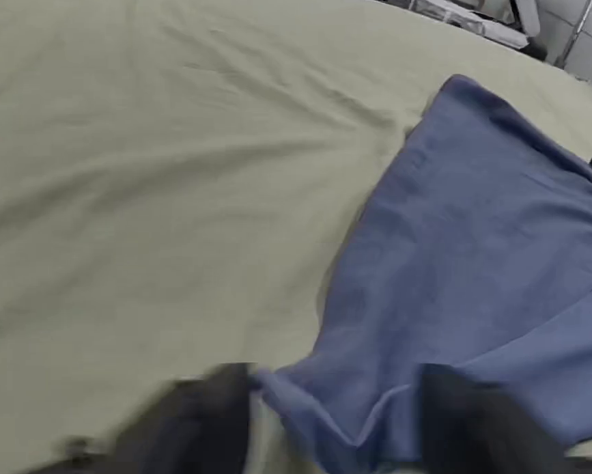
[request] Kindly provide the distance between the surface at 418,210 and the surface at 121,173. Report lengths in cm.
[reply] 18.8 cm
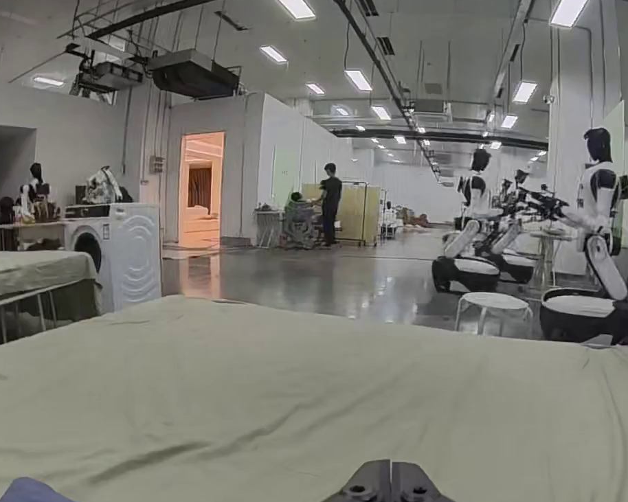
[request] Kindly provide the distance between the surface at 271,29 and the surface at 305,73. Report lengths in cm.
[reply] 133.0 cm
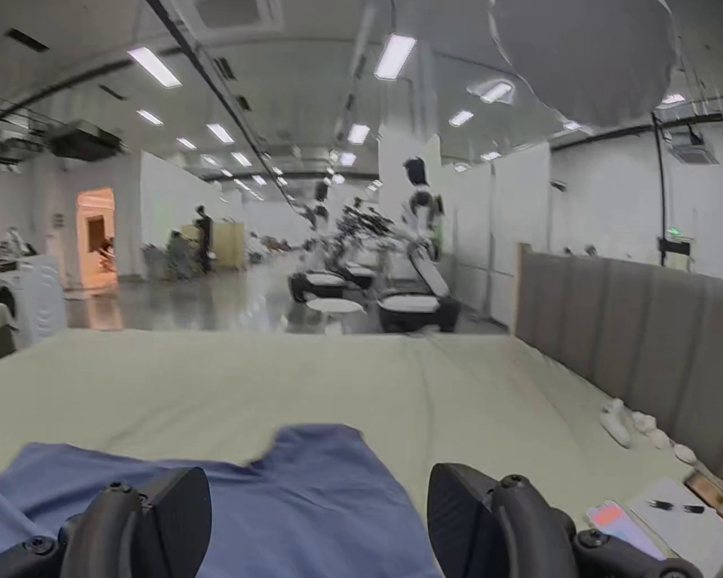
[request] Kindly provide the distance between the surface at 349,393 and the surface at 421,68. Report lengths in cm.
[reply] 720.0 cm
